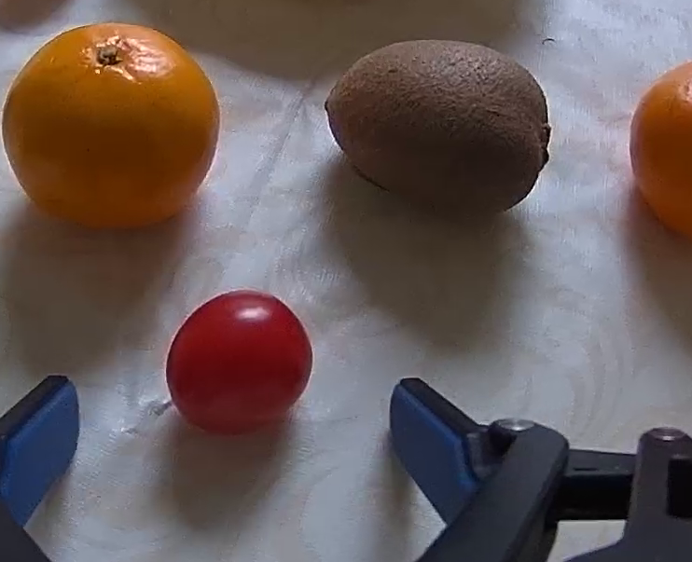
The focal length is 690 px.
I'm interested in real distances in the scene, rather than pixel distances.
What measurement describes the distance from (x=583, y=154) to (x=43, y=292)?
16.9cm

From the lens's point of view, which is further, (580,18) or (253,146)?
(580,18)

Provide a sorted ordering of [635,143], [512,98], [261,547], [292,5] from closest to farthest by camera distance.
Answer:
[261,547]
[512,98]
[635,143]
[292,5]

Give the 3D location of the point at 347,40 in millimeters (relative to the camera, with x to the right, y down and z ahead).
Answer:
(2, -83, 233)

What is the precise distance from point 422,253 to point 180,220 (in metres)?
0.066

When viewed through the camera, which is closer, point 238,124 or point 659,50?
point 238,124

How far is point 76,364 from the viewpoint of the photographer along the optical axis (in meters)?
0.160

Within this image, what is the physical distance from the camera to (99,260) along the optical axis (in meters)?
0.177

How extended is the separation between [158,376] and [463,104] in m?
0.101

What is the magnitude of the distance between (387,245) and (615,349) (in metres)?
0.069

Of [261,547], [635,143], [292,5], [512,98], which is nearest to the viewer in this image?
[261,547]

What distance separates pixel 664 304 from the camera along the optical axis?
189mm

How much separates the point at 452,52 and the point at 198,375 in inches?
4.25

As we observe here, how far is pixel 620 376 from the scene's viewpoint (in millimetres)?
175

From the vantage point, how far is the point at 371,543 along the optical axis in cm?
14.7

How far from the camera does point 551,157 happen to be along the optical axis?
21.3 centimetres

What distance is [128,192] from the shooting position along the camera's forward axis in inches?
6.34

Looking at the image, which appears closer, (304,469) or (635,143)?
(304,469)

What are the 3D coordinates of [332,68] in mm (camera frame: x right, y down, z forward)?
(-3, -70, 224)

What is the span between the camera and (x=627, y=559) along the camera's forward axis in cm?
6.3

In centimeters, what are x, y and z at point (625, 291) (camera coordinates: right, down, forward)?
(8.1, 0.4, 19.0)

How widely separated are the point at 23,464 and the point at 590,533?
116 millimetres

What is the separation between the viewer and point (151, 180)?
0.530 feet
